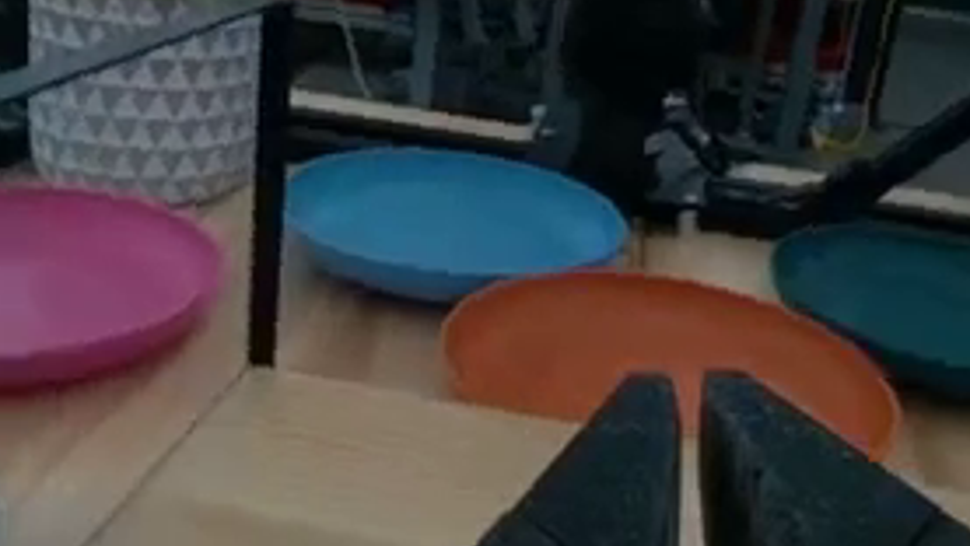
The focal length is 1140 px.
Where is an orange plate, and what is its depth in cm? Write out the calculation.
Position in the image: (544, 334)
Edge pixels: (446, 327), (884, 381)
Span in the image = sqrt((884 - 446)^2 + (381 - 327)^2) = 441 px
True span ≈ 20.4 cm
Distance = focal length * true span / span in the image = 1140 * 20.4 / 441 = 52.7 cm
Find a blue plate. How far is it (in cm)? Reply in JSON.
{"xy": [421, 222], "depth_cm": 65.1}
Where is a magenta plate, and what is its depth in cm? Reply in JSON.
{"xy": [33, 281], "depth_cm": 52.0}
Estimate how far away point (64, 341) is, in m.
0.472
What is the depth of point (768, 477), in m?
0.081
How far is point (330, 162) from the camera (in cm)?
67.1
